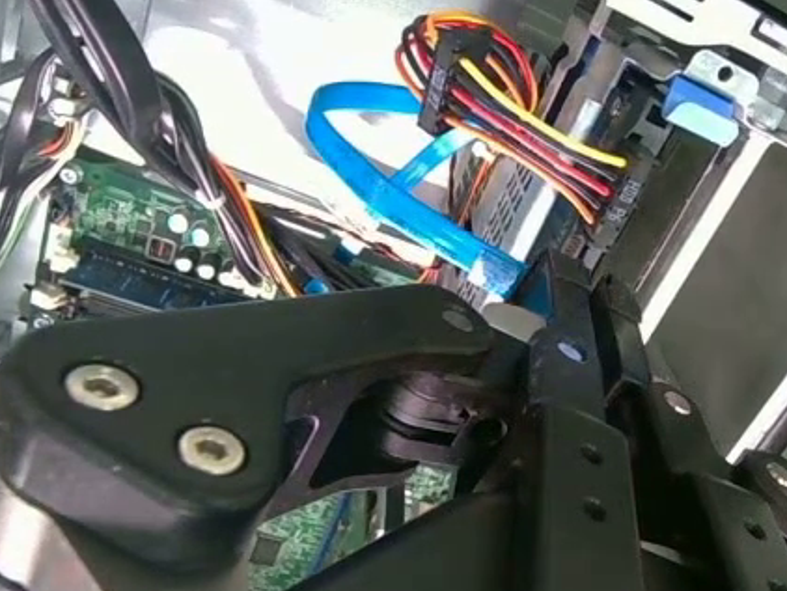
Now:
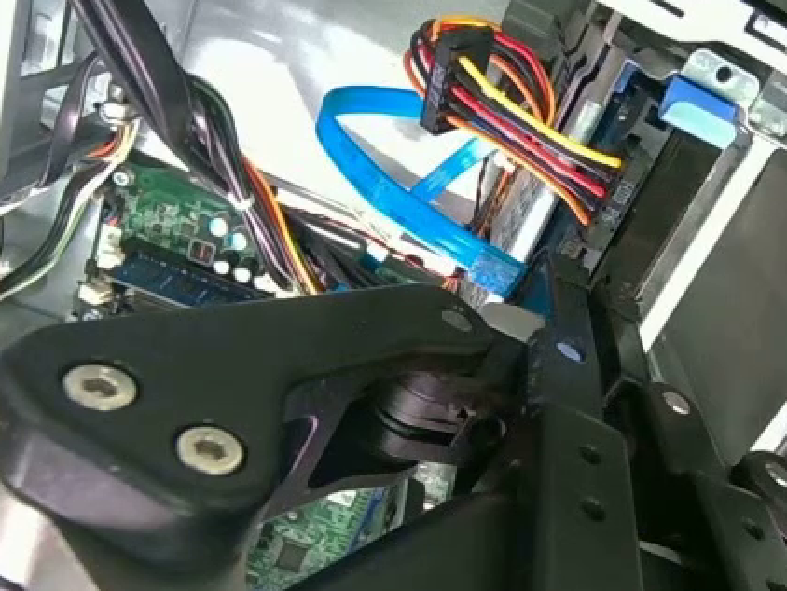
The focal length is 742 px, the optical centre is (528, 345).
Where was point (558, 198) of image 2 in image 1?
[559, 196]
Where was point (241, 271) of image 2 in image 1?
[204, 267]
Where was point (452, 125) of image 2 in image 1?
[449, 126]
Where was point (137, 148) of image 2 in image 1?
[84, 143]
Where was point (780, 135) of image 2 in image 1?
[773, 129]
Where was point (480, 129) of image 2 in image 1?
[477, 128]
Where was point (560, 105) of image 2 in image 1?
[543, 96]
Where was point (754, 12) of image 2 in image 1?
[760, 16]
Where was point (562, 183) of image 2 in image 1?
[565, 182]
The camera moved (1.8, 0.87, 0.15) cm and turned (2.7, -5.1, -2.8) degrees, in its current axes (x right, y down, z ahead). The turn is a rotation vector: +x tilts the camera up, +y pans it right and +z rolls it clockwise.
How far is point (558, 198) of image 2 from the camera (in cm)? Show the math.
In image 1: (559, 196)
Lens distortion: small
Corrected for the turn = (559, 196) rotated by (-2.7, 5.1, 2.8) degrees = (631, 234)
Shift in x = 631 - 558 = 73 px
Pixels from centre = 631 - 528 = 103 px
Depth = (focal length * move right - pixels from centre * move ahead) / shift = (742 * 1.8 - 103 * 0.15) / 73 = (1335.6 - 15.45) / 73 = 1320.15 / 73 = 18.1 cm
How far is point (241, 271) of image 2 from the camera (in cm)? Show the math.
In image 1: (204, 267)
Lens distortion: small
Corrected for the turn = (204, 267) rotated by (-2.7, 5.1, 2.8) degrees = (284, 291)
Shift in x = 284 - 241 = 43 px
Pixels from centre = 284 - 528 = -244 px
Depth = (focal length * move right - pixels from centre * move ahead) / shift = (742 * 1.8 - (-244) * 0.15) / 43 = (1335.6 - (-36.6)) / 43 = 1372.2 / 43 = 31.9 cm
